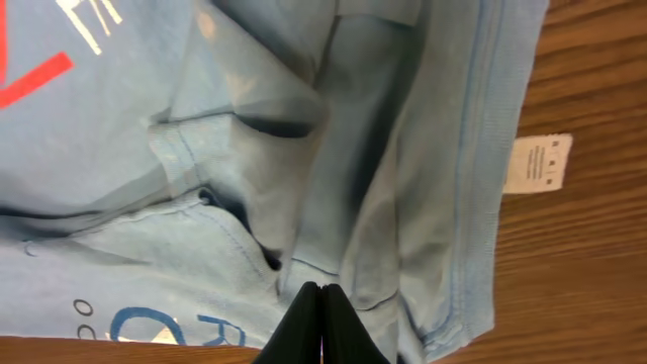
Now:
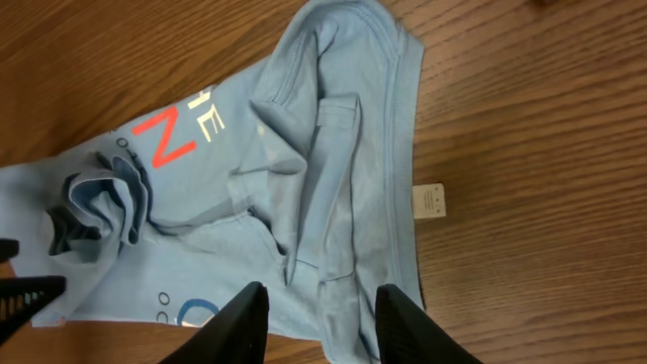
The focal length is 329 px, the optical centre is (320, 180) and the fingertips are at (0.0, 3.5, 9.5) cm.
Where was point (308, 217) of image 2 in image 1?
[312, 191]
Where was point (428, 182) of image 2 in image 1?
[543, 132]
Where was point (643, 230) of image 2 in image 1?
out of view
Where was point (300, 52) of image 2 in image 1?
out of view
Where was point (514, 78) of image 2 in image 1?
out of view
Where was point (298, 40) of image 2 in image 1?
out of view
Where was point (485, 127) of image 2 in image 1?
out of view
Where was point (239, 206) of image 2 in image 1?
[181, 183]
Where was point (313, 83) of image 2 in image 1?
out of view
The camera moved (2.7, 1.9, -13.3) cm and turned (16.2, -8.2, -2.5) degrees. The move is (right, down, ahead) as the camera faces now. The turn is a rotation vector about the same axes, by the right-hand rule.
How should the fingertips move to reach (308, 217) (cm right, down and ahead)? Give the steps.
Same point in image 1: (312, 191)
Lens distortion: small
With the camera's turn undone = (312, 191) rotated by (-16.2, 8.2, 2.5) degrees = (358, 289)
Disparity in y = 289 - 217 = 72 px
Pixels from centre = 289 - 180 = 109 px
Depth = (focal length × move down - pixels from centre × move ahead) / disparity = (329 × 1.9 - 109 × (-13.3)) / 72 = (625.1 - (-1449.7)) / 72 = 2074.8 / 72 = 28.8 cm
Right of the camera = (x - centre x) × depth / focal length = (308 - 320) × 28.8 / 329 = -1.1 cm
Down from the camera = (y - centre y) × depth / focal length = (217 - 180) × 28.8 / 329 = 3.2 cm
Offset = (right, down, depth) - fingertips = (-1.1, 3.2, 28.8) - (0.0, 3.5, 9.5) = (-1.1, -0.3, 19.3) cm
Would closing now pinch that exact spot? no
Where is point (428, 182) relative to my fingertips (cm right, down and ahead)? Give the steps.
Same point in image 1: (543, 132)
Lens distortion: small
With the camera's turn undone = (543, 132) rotated by (-16.2, 8.2, 2.5) degrees = (621, 238)
Disparity in x = 621 - 428 = 193 px
Pixels from centre = 621 - 320 = 301 px
Depth = (focal length × move right - pixels from centre × move ahead) / disparity = (329 × 2.7 - 301 × (-13.3)) / 193 = (888.3 - (-4003.3)) / 193 = 4891.6 / 193 = 25.3 cm
Right of the camera = (x - centre x) × depth / focal length = (428 - 320) × 25.3 / 329 = 8.3 cm
Down from the camera = (y - centre y) × depth / focal length = (182 - 180) × 25.3 / 329 = 0.2 cm
Offset = (right, down, depth) - fingertips = (8.3, 0.2, 25.3) - (0.0, 3.5, 9.5) = (8.3, -3.3, 15.8) cm
Would closing now pinch that exact spot? no
